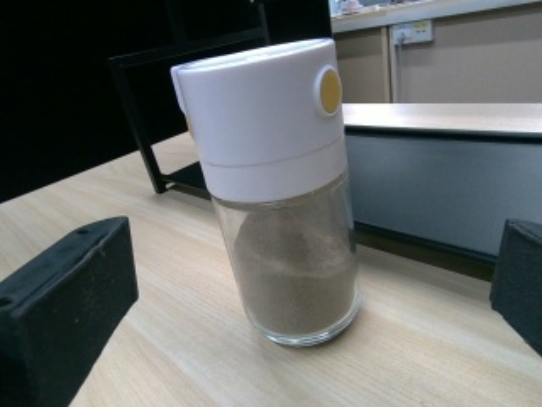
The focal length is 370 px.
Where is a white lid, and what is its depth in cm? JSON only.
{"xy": [258, 95], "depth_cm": 12.4}
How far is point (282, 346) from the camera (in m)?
0.189
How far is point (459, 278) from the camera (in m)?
0.210
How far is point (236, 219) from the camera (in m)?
0.154
